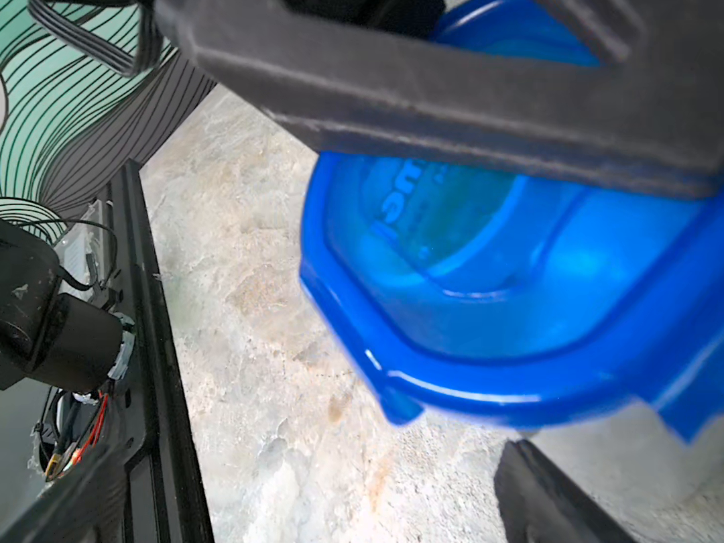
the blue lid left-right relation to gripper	right
